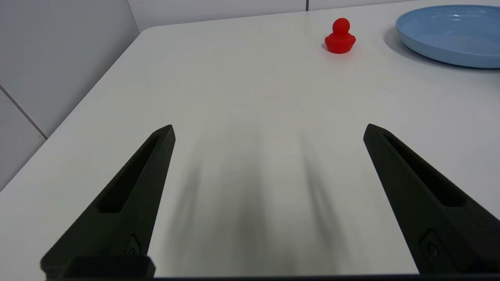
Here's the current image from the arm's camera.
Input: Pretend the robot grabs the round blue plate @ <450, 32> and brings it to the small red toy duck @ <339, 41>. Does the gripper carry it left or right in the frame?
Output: left
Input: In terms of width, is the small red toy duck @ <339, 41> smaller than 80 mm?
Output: yes
